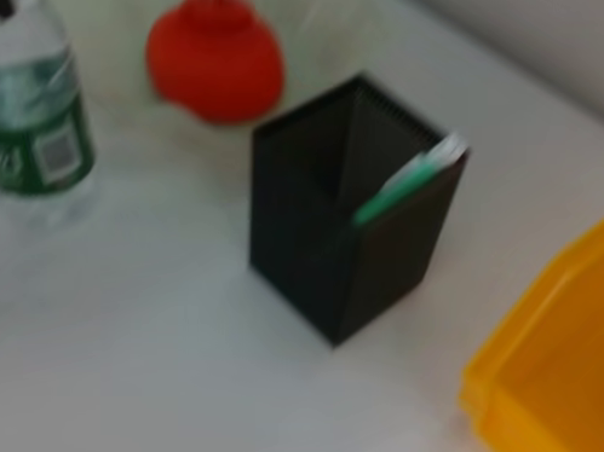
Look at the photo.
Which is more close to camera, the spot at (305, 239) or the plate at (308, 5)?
The spot at (305, 239), by the look of it.
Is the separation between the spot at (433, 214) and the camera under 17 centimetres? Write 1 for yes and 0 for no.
0
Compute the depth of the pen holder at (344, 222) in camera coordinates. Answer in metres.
0.301 metres from the camera.
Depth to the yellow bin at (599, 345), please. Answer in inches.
15.6 inches from the camera.
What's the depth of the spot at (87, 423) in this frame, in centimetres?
I'd say 35.2 centimetres.
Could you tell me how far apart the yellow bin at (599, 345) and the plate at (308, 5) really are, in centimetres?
Roughly 30.3 centimetres in a straight line.
